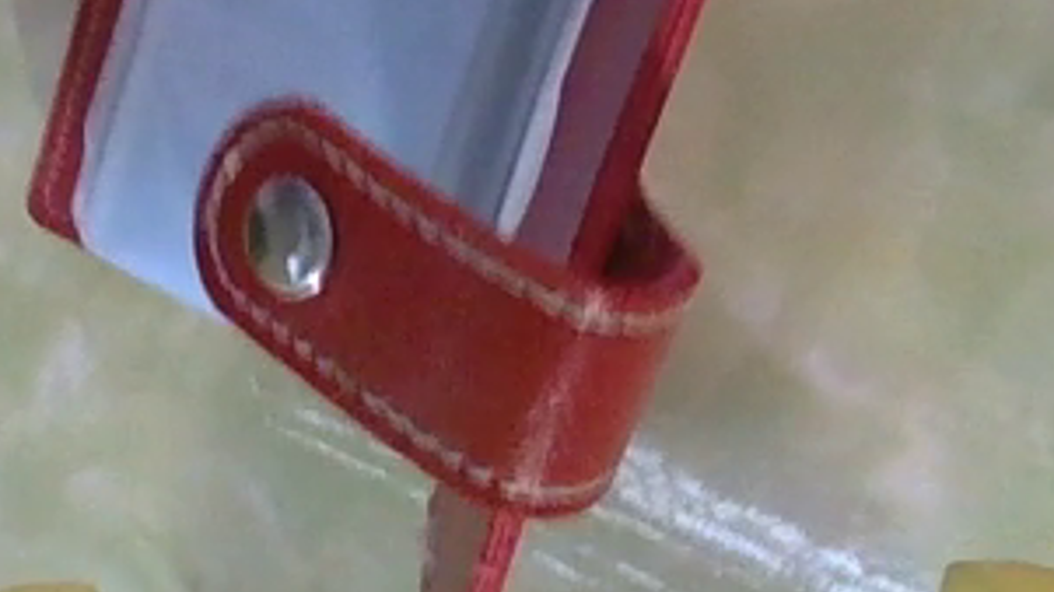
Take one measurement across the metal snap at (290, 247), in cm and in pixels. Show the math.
True size ≈ 1.0 cm
Endpoints: (290, 176), (290, 299)
Apparent size = 299 - 176 = 123 px
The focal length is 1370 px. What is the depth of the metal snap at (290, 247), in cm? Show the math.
Depth = focal length * true size / apparent size = 1370 * 1.0 / 123 = 11.1 cm
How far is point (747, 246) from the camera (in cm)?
18.7
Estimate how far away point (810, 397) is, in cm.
18.5
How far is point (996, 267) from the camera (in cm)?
17.3
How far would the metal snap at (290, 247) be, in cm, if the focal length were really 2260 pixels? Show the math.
Depth = focal length * true size / apparent size = 2260 * 1.0 / 123 = 18.4 cm
